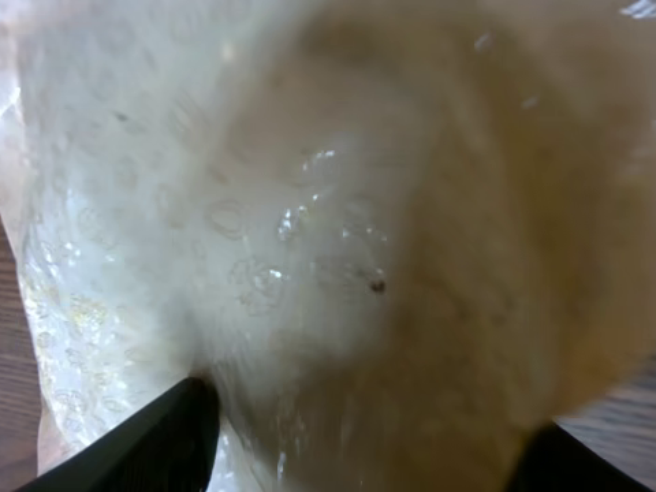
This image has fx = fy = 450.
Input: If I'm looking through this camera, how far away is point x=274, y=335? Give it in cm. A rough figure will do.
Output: 9 centimeters.
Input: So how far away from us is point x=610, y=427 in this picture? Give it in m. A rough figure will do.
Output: 0.10 meters.
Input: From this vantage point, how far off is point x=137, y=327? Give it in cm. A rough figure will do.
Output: 11 centimeters.
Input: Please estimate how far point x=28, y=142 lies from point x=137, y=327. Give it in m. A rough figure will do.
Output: 0.06 meters.
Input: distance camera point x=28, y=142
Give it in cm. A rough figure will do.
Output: 13 centimeters.
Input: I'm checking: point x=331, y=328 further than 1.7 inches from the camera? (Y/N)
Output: Y.
